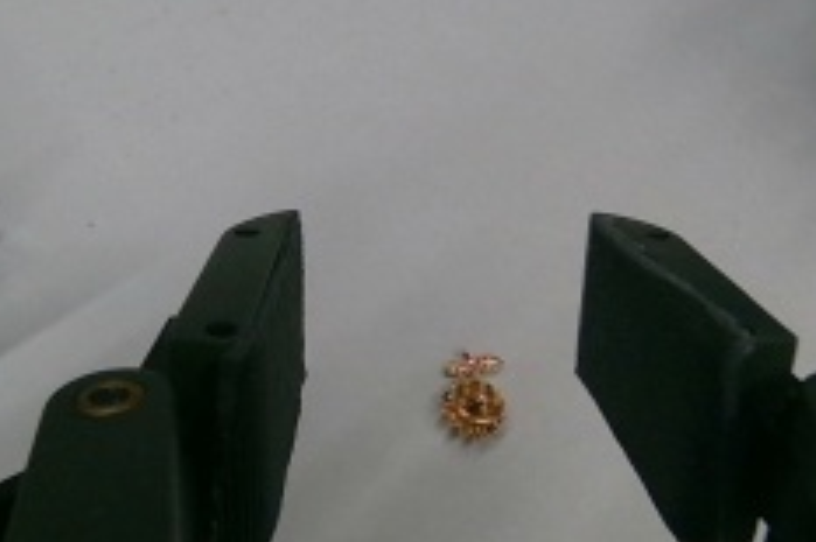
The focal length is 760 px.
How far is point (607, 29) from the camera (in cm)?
24.1
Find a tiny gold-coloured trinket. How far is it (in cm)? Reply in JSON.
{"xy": [474, 396], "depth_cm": 16.7}
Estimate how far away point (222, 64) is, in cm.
20.3
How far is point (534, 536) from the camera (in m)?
0.156
